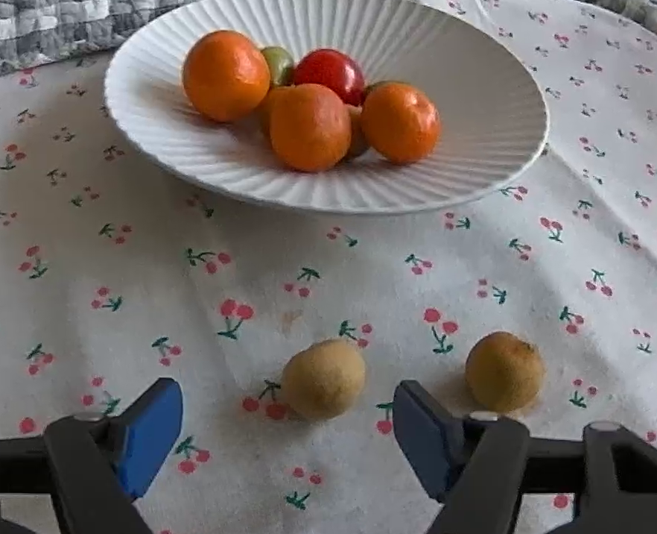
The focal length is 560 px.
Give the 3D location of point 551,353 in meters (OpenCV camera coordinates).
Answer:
(0.087, 0.033, 0.203)

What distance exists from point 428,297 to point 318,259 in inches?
1.85

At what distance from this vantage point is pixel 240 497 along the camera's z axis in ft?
0.516

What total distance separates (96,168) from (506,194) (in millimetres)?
201

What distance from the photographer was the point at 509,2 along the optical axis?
395 millimetres

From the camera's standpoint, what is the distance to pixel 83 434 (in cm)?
8.7

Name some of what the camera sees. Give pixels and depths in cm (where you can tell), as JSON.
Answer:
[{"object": "red tomato", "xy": [329, 76]}, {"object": "white ribbed bowl", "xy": [474, 94], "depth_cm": 27.8}]

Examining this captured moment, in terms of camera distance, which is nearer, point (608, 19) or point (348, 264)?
point (348, 264)

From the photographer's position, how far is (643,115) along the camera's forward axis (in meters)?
0.329

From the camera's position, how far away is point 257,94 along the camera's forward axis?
243 mm

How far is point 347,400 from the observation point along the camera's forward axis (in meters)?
0.173

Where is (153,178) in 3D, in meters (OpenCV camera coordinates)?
(-0.080, -0.041, 0.245)

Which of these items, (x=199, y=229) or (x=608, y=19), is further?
(x=608, y=19)

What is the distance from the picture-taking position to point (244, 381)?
185mm

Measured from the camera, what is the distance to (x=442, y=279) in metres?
0.224

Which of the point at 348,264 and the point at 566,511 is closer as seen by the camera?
the point at 566,511

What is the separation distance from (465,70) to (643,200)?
0.126 meters

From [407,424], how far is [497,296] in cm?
11.0
